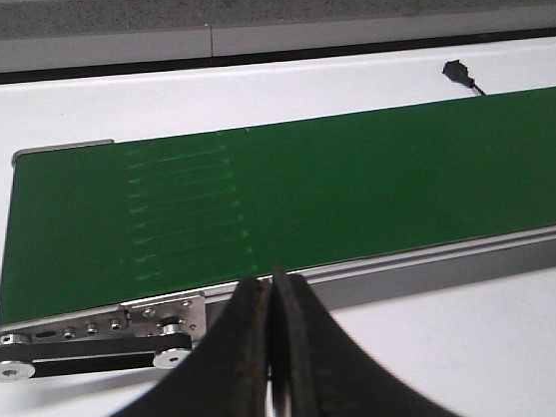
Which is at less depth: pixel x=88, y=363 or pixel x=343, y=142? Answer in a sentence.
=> From the camera's viewpoint, the closer of pixel x=88, y=363 and pixel x=343, y=142 is pixel x=88, y=363.
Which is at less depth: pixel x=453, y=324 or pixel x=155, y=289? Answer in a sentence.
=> From the camera's viewpoint, the closer of pixel x=453, y=324 and pixel x=155, y=289 is pixel x=155, y=289.
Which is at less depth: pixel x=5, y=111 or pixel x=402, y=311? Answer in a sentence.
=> From the camera's viewpoint, the closer of pixel x=5, y=111 and pixel x=402, y=311 is pixel x=402, y=311.
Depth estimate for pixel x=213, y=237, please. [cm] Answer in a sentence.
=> In camera coordinates, pixel x=213, y=237 has a depth of 35.0 centimeters.
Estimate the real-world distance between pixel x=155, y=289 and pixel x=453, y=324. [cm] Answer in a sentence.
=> The vector from pixel x=155, y=289 to pixel x=453, y=324 has a length of 23.5 centimeters.
